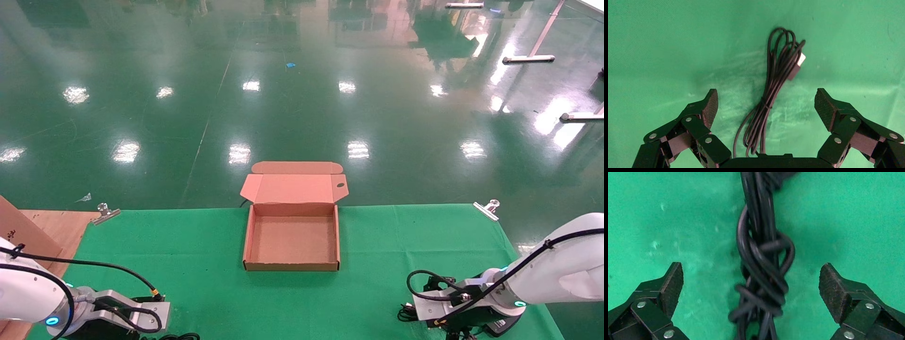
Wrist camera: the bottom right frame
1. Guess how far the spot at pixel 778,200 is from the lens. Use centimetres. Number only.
17.4
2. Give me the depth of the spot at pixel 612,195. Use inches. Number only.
6.0
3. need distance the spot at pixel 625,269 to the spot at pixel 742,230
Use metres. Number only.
0.105
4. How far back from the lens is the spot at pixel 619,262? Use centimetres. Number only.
16.6
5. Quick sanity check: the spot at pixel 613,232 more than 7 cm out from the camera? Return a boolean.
True
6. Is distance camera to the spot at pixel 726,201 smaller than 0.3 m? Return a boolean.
True
